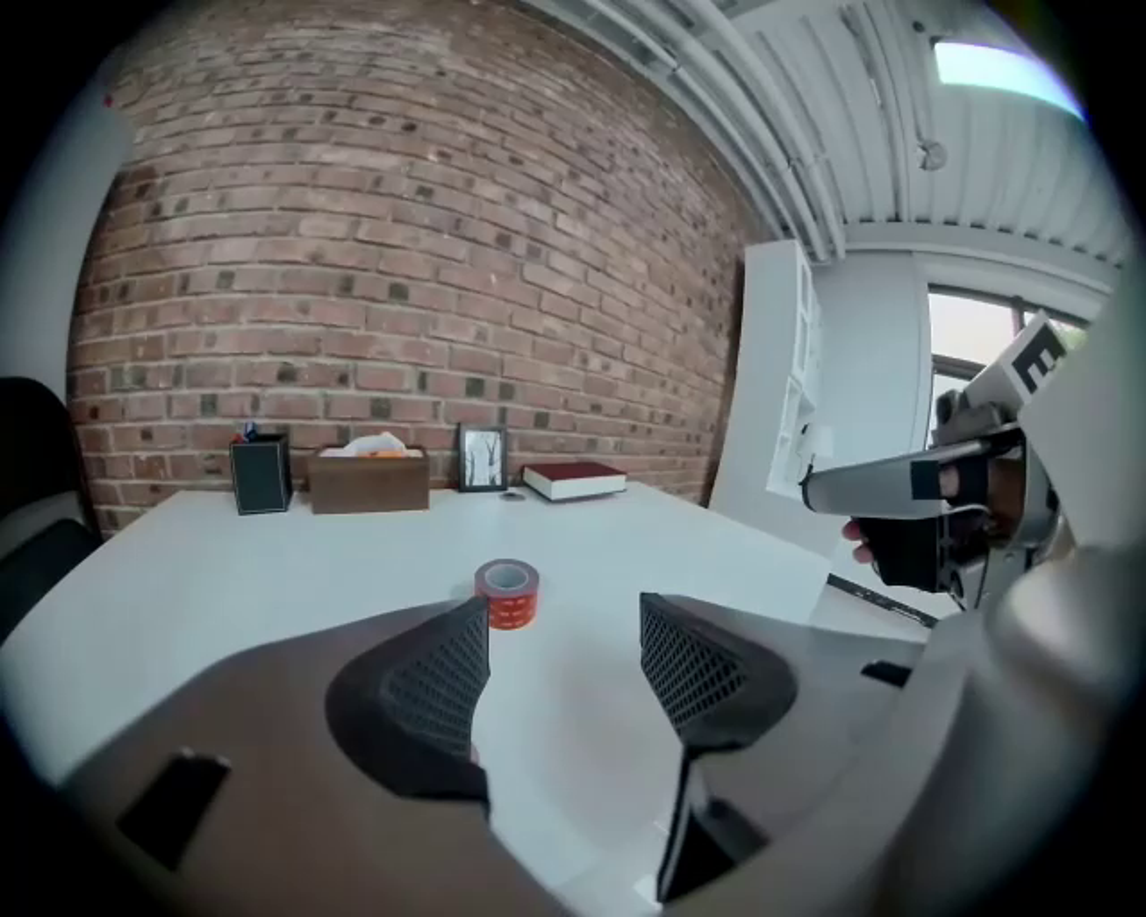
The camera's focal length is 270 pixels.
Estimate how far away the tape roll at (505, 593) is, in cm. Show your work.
Real span ~ 5.4 cm
Edges: (478, 594), (538, 594)
Span in pixels = 538 - 478 = 60 px
Distance from the camera = focal length * real span / span in pixels = 270 * 5.4 / 60 = 24.3 cm
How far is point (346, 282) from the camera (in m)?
0.369
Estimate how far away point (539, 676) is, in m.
0.187
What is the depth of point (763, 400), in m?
1.025
